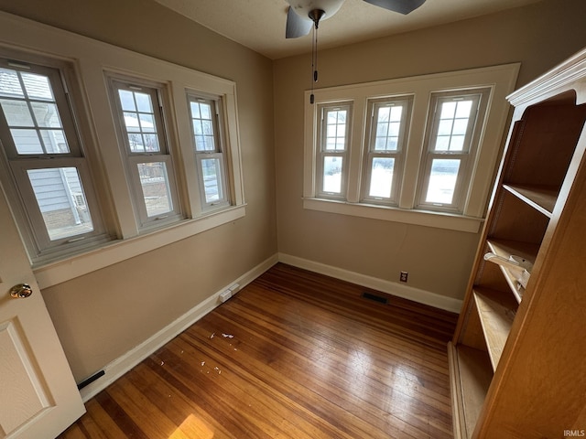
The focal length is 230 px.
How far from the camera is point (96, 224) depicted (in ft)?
4.97

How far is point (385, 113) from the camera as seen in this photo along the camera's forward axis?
2279mm

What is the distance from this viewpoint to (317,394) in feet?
5.09

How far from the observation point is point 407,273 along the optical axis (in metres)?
2.46

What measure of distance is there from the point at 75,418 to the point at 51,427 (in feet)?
0.39

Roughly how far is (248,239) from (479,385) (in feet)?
7.72

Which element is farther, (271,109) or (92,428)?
(271,109)

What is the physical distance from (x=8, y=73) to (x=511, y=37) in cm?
311

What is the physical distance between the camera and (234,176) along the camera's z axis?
7.93ft

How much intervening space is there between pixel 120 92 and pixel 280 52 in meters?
1.65

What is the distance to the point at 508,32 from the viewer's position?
165 cm

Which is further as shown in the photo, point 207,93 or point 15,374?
point 207,93

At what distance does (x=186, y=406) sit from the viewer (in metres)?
1.49

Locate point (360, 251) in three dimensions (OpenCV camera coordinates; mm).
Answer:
(798, 385, 2689)

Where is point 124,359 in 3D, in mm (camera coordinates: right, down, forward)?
(-1261, 1050, 1694)

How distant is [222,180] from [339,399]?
211 cm

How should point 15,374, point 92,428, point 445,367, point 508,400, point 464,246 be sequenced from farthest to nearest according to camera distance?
point 464,246 > point 445,367 > point 92,428 > point 15,374 > point 508,400

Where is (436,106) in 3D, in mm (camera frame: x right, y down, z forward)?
(1285, -1014, 2035)

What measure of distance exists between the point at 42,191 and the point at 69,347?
96cm

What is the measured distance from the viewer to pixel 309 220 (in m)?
2.94

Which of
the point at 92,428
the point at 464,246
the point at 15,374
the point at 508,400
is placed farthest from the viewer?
the point at 464,246

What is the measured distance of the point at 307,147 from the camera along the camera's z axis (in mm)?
2662

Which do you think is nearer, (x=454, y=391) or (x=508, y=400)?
(x=508, y=400)
